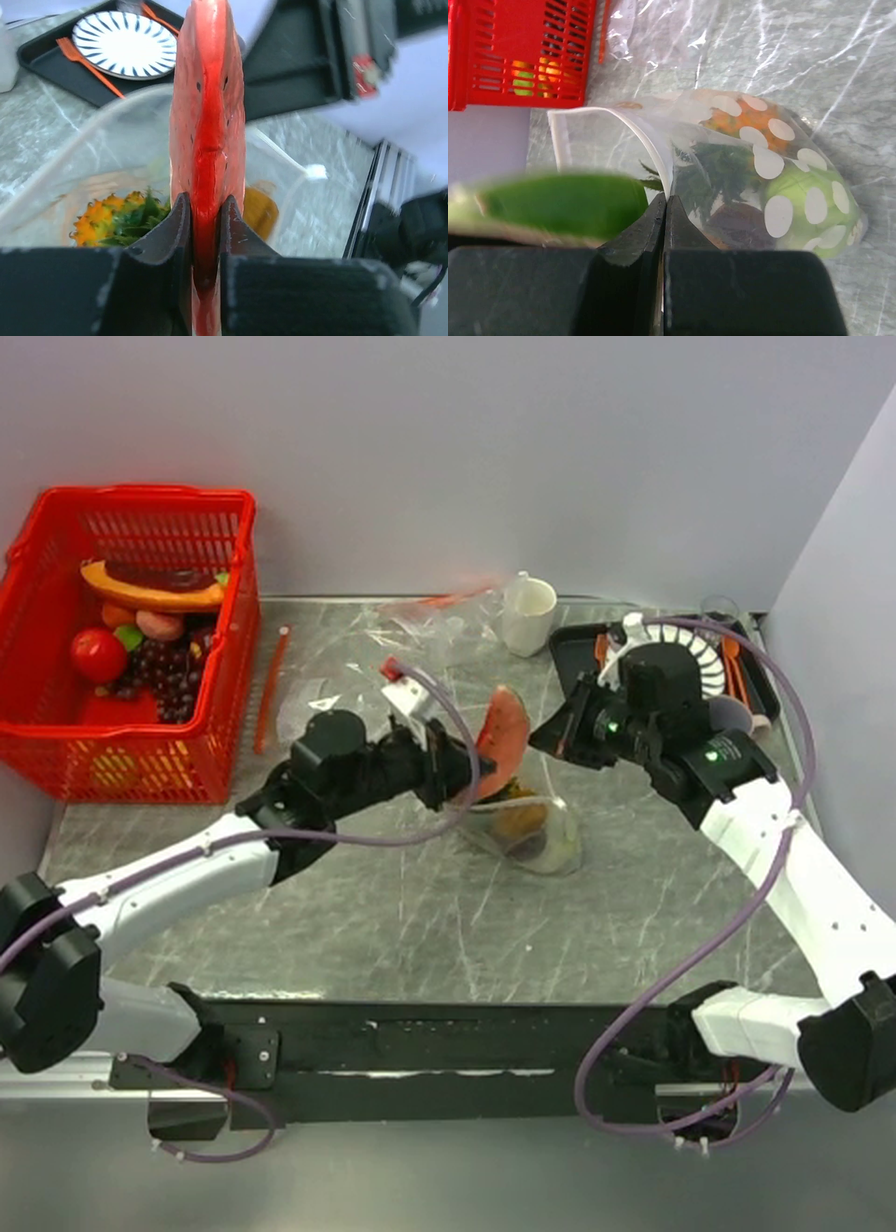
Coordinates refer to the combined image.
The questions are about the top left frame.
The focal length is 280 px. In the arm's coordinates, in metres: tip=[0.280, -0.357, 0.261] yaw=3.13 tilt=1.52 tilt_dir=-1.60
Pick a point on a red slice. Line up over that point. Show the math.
Red slice: pixel (207, 105)
Going straight down, the gripper lands at: (212, 202)
Offset right in the image ≈ -0.019 m
Offset up in the image ≈ 0.001 m
Image right, in the arm's axes = (cos(yaw), sin(yaw)) = (cos(3.13), sin(3.13)) = (-1.000, 0.012)
Image up, in the arm's axes = (-sin(yaw), cos(yaw)) = (-0.012, -1.000)
Move = offset right × image right + offset up × image up = -0.019 × (-1.000, 0.012) + 0.001 × (-0.012, -1.000) = (0.019, -0.001) m
Target = tip + move = (0.280, -0.357) + (0.019, -0.001) = (0.299, -0.358) m
Distance to move = √(0.019² + (-0.001)²) = 0.019 m
Lined up to begin with (within 0.02 m)? 0.019 < 0.02, so yes
